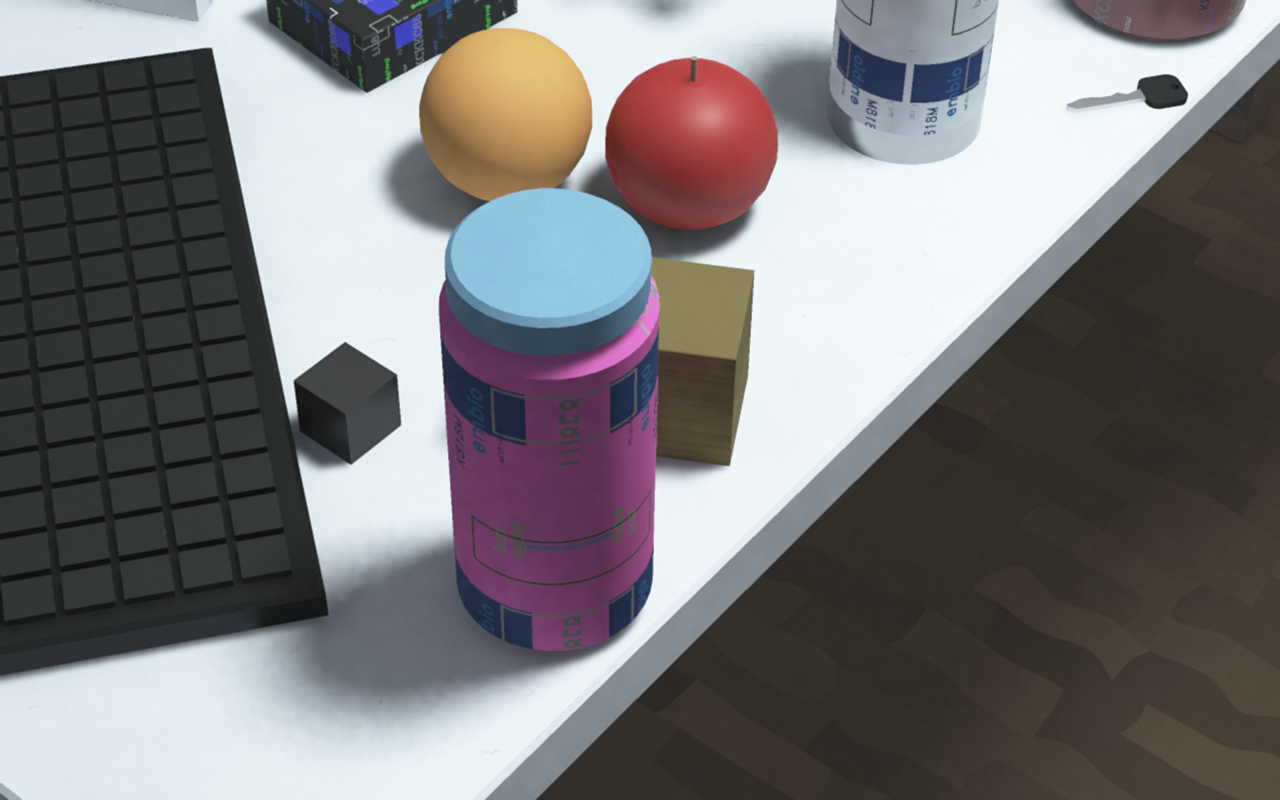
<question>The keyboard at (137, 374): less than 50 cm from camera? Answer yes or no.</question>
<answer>No</answer>
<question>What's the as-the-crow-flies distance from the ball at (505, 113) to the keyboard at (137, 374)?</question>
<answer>Approx. 16.6 cm</answer>
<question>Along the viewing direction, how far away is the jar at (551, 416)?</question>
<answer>Approx. 70.0 cm</answer>
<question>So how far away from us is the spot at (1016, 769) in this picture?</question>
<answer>Approx. 175.8 cm</answer>
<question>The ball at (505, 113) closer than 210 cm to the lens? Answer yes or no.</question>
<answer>Yes</answer>
